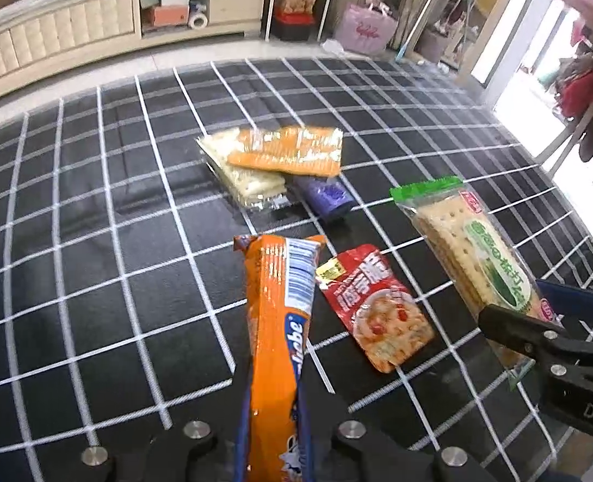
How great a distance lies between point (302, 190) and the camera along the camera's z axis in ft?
0.882

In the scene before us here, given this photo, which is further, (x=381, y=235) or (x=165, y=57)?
(x=165, y=57)

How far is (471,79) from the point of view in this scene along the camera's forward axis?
1.492 metres

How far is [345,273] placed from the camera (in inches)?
9.48

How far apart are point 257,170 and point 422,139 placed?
227 millimetres

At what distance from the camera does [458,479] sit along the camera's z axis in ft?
0.170

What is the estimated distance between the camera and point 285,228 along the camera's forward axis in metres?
0.258

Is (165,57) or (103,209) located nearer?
(103,209)

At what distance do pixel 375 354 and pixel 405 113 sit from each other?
0.325 meters

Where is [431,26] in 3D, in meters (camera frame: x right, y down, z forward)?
(0.869, -1.373, 1.671)

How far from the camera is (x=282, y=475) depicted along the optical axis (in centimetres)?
8.0

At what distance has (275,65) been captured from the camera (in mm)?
418

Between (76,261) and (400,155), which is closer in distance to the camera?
(76,261)

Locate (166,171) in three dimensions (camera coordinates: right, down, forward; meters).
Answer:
(-0.112, -0.063, 0.272)

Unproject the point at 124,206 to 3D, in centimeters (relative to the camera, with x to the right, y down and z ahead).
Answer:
(-13.8, -3.1, 24.4)

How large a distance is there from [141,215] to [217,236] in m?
0.066

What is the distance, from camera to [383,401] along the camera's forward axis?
0.639 ft

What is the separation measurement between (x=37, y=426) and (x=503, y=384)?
1.123ft

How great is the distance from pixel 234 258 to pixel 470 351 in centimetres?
19.6

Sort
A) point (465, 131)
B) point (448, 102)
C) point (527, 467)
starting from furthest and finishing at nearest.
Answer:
1. point (448, 102)
2. point (465, 131)
3. point (527, 467)

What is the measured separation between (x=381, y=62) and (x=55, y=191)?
1.669 feet

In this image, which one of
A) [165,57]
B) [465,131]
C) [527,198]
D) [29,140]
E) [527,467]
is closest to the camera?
[527,467]

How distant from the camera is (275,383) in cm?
9.2
